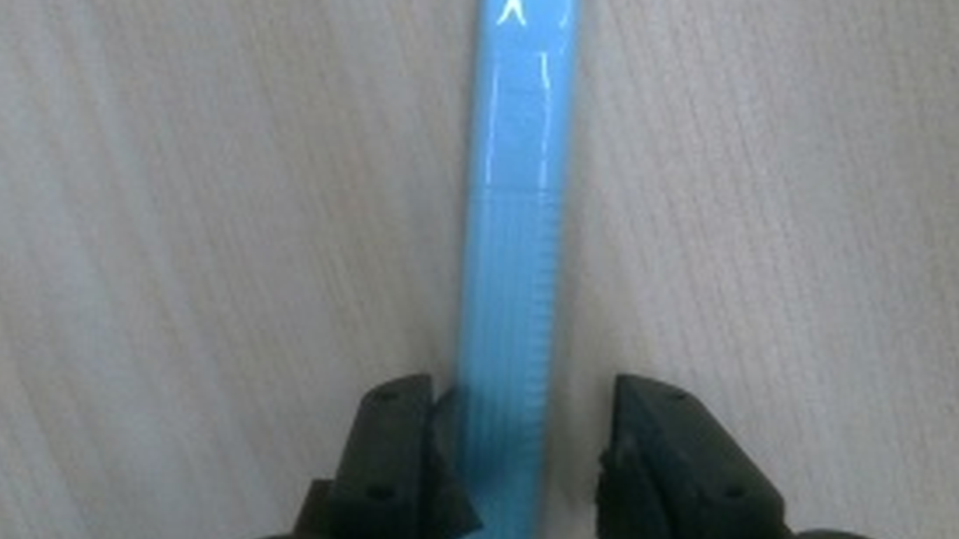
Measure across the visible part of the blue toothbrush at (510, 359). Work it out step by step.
Real span: about 1.2 cm
Edges: (459, 356), (546, 362)
Span in pixels = sqrt((546 - 459)^2 + (362 - 356)^2) = 87 px
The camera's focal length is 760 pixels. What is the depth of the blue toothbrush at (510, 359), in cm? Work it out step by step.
Depth = focal length * real span / span in pixels = 760 * 1.2 / 87 = 10.5 cm
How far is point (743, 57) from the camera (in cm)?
9.8
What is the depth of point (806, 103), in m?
0.10
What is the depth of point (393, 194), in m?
0.10
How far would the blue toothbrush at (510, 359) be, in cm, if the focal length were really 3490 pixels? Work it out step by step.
Depth = focal length * real span / span in pixels = 3490 * 1.2 / 87 = 48.1 cm
